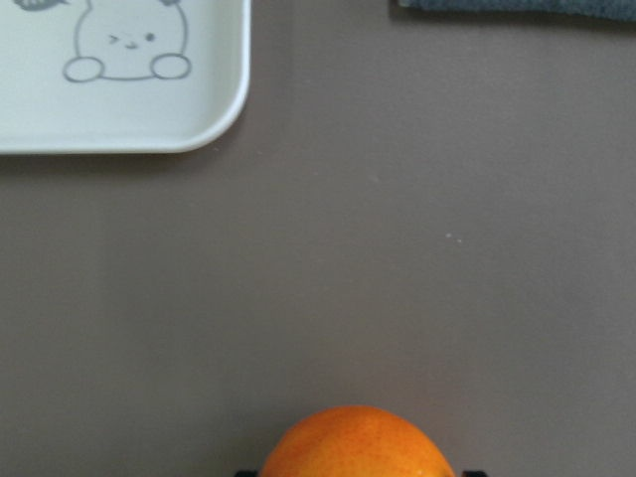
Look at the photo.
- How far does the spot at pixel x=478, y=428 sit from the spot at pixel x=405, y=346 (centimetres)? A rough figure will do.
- 4 centimetres or so.
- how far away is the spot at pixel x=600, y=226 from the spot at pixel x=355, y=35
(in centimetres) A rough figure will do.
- I get 13 centimetres.
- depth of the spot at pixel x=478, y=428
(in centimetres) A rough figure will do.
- Roughly 18 centimetres.
